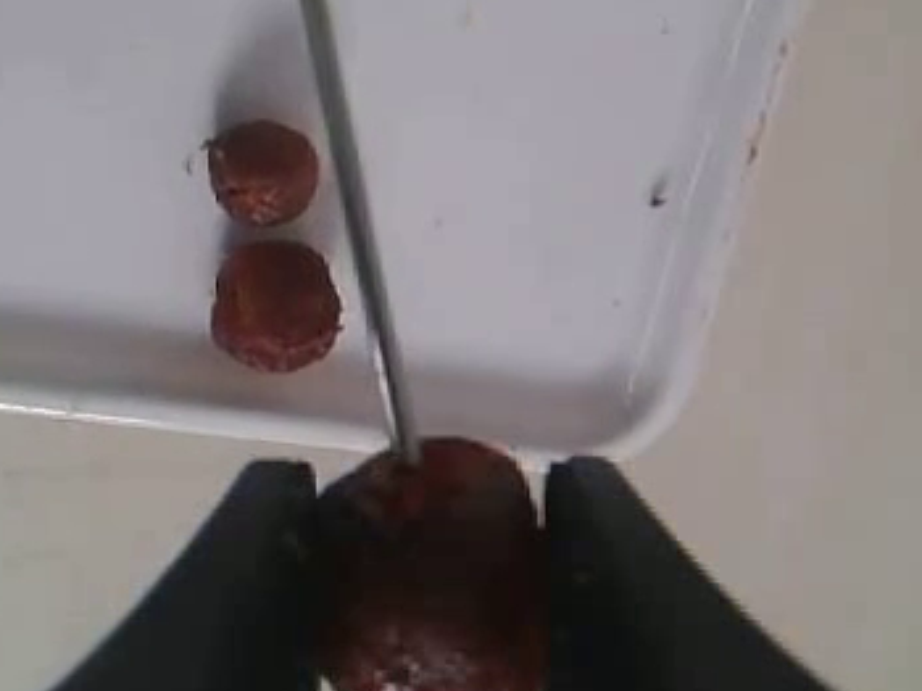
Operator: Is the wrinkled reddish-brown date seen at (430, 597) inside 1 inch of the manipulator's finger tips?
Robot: Yes.
